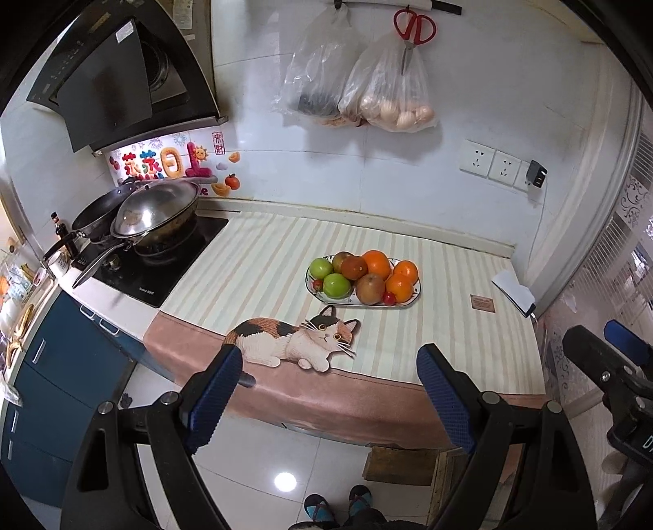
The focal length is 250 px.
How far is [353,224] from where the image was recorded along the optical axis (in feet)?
2.60

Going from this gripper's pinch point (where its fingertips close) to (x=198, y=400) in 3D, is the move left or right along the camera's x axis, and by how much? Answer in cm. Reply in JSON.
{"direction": "left", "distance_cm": 4.5}

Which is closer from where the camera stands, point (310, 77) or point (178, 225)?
point (310, 77)

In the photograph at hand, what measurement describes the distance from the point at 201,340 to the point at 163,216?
0.36m

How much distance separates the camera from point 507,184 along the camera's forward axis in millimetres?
551

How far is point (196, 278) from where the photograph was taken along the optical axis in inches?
24.60

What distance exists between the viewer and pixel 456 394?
0.246 ft

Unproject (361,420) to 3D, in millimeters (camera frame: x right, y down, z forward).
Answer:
(63, 269, 408)

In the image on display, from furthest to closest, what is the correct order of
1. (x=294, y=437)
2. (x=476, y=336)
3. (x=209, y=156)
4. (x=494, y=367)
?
(x=294, y=437) → (x=209, y=156) → (x=476, y=336) → (x=494, y=367)

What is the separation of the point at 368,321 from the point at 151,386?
134.6 cm

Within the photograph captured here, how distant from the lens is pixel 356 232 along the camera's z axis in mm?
774

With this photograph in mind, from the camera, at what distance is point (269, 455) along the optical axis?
0.92 m

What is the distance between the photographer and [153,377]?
3.665 ft

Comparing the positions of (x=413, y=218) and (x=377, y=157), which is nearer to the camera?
(x=377, y=157)

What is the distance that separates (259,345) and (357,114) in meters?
0.55

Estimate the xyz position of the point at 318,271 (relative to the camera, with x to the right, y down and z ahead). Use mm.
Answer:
(-23, -11, 574)

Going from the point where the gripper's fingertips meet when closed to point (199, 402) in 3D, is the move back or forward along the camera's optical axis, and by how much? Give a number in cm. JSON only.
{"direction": "back", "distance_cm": 5.9}

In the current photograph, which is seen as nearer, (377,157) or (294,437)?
(377,157)

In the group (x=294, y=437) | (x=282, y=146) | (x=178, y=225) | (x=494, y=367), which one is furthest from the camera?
(x=294, y=437)

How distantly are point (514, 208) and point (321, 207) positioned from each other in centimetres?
62.6

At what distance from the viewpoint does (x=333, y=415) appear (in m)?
0.42

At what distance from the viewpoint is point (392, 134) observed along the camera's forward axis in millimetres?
566

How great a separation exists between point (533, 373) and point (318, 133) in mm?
845

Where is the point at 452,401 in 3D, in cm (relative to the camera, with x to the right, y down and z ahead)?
(4.6, 4.6, 7.6)

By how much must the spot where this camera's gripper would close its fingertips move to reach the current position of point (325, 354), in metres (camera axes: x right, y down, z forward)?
(-0.006, 0.122, 0.357)

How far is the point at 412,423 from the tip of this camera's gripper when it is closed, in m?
0.38

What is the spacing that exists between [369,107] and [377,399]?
60.0 cm
